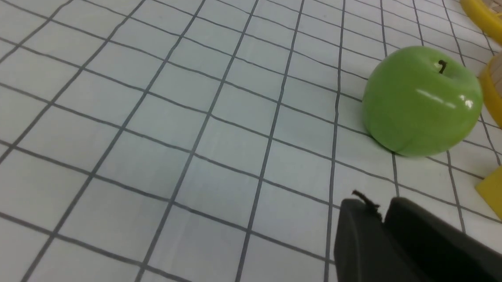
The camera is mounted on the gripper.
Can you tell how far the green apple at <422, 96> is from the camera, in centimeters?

Approximately 27.1 centimeters.

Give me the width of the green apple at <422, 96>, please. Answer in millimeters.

Approximately 77 millimeters.

